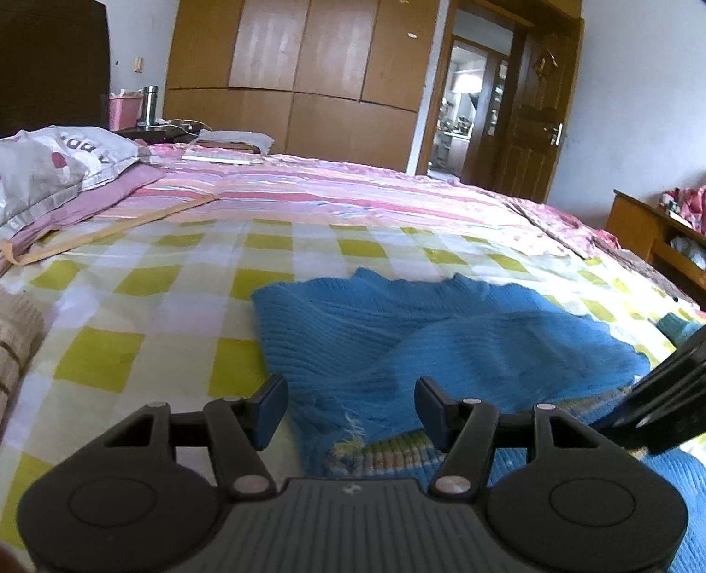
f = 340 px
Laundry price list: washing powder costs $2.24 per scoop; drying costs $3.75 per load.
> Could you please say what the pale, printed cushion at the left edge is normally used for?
Resting the head while sleeping
> What is the depth value of the surface at (600, 193)? Report lengths in centimeters. Just the number.
186
> In this photo, does the thin wooden stick seen at (93, 236) lie less than 20 cm from the point the shot was taken from? (Y/N)
N
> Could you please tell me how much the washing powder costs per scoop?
The washing powder costs $2.24 per scoop.
> In this image, which is closer: the surface at (224, 207) or the surface at (535, 44)?
surface at (224, 207)
> Depth comparison between the open door seen at (528, 122) and the yellow-and-white checked sheet seen at (164, 278): which is farther?
open door
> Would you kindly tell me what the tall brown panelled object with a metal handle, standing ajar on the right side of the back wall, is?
It is an open wooden door.
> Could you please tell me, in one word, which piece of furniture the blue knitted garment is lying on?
Bed
